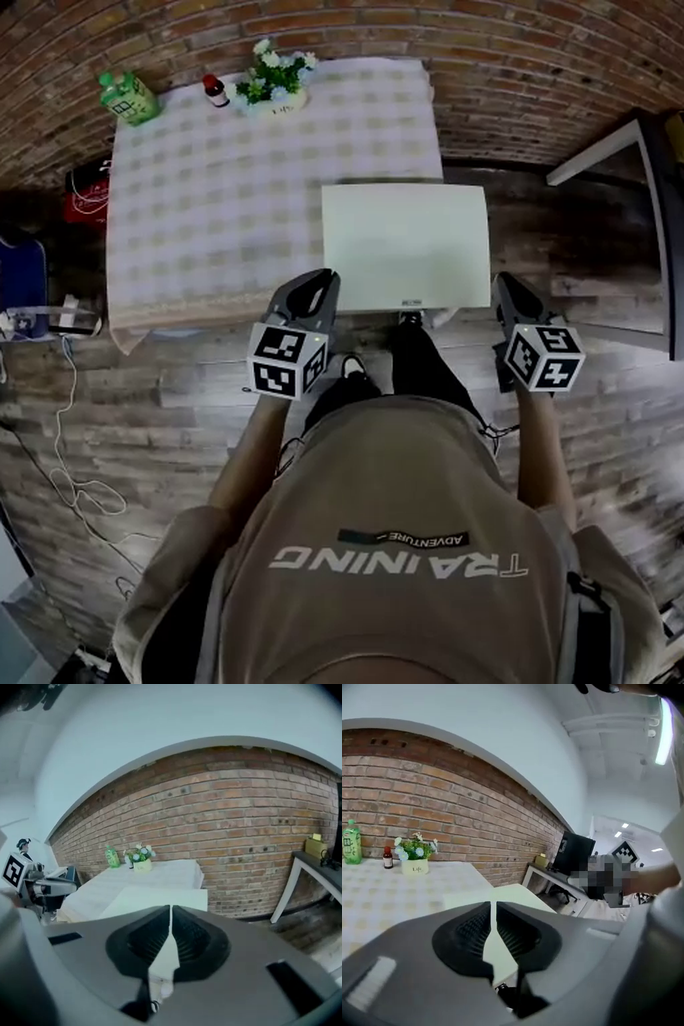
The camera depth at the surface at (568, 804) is 127 centimetres.
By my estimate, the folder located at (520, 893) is 38 centimetres from the camera.
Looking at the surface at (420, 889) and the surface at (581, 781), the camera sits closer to the surface at (420, 889).
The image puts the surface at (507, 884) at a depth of 109 centimetres.
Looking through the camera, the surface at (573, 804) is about 142 centimetres away.
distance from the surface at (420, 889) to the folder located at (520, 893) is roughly 38 centimetres
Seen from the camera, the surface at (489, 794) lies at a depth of 60 centimetres.
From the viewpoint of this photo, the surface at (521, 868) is 116 centimetres away.
